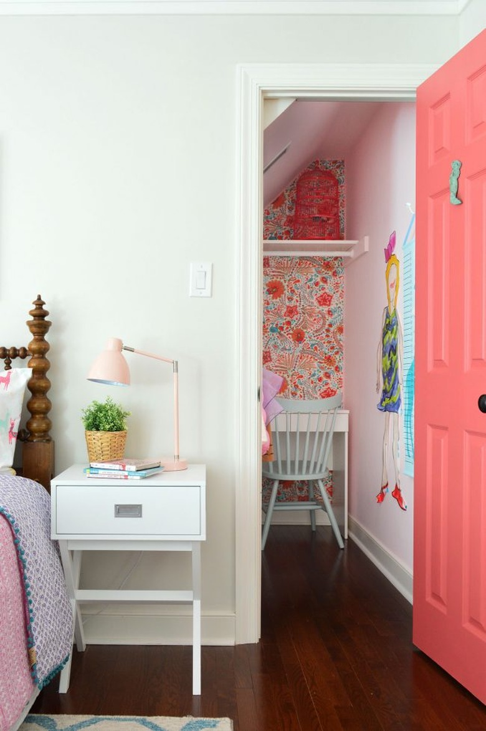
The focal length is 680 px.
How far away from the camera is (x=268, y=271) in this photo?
490cm

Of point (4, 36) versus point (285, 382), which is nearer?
point (4, 36)

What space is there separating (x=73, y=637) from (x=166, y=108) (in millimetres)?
1947

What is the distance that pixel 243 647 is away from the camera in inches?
97.3

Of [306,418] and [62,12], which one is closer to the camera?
[62,12]

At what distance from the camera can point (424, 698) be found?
6.73 feet

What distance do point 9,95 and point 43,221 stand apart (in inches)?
19.1

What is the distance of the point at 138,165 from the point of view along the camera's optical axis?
254cm

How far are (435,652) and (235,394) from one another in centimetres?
113

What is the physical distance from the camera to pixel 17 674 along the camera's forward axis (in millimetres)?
1675

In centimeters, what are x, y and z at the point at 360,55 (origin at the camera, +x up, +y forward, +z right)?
(116, 253, 44)

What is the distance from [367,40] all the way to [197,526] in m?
1.87

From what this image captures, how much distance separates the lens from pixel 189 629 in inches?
99.0

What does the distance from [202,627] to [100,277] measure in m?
1.36

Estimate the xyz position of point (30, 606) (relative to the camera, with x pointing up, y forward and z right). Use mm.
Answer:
(-643, 1807, -567)

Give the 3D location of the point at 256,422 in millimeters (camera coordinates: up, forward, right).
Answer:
(-211, 2527, 50)

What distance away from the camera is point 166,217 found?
254 cm

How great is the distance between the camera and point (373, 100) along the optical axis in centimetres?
261

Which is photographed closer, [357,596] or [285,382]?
[357,596]

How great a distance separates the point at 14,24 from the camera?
253 centimetres

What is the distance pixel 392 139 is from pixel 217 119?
1408mm

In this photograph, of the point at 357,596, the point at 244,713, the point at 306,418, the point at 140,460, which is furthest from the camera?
the point at 306,418

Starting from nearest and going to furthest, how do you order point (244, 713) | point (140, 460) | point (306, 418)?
point (244, 713)
point (140, 460)
point (306, 418)
